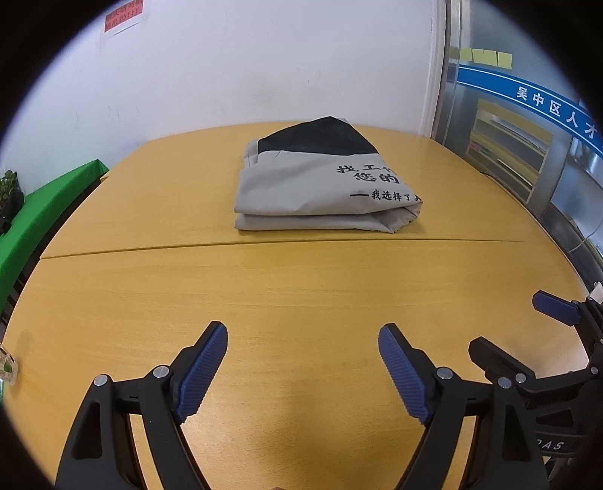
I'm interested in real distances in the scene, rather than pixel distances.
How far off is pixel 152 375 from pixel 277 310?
0.542 ft

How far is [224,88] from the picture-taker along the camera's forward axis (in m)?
0.668

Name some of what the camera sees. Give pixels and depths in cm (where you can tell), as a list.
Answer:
- bright green cloth (41,215)
- red notice (124,15)
- worktop (263,294): 24.2 cm
- folded garment (320,181): 31.8 cm
- wall (245,57)

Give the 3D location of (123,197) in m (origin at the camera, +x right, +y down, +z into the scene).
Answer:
(-0.385, -0.136, 0.378)

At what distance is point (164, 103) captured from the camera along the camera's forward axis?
2.115 feet

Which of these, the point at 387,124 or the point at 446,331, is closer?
the point at 446,331

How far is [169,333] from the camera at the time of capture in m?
0.194

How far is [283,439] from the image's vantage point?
0.464ft

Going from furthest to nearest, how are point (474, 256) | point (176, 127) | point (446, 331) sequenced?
point (176, 127)
point (474, 256)
point (446, 331)

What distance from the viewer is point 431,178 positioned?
50.6 centimetres

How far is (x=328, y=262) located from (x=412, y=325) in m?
0.122

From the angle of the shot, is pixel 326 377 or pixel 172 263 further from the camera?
pixel 172 263

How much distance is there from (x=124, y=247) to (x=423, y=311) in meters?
0.407

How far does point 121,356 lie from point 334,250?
27.4 centimetres

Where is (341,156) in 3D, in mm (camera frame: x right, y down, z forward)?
(65, -179, 374)

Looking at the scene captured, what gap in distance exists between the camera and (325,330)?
0.216 meters

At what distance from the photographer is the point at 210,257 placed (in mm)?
272

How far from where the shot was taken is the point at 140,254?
0.869ft
